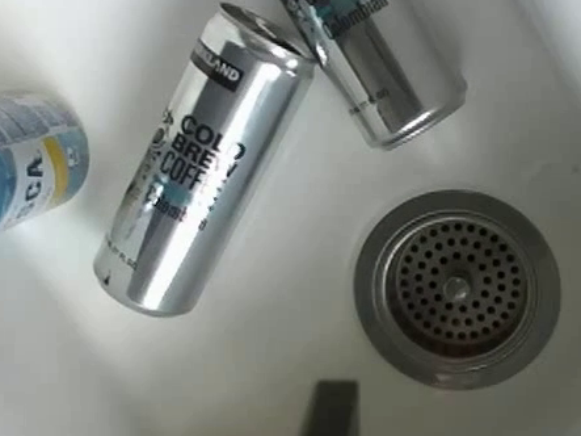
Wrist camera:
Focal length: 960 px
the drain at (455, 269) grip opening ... 11.4 centimetres
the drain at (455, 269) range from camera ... 53.6 centimetres
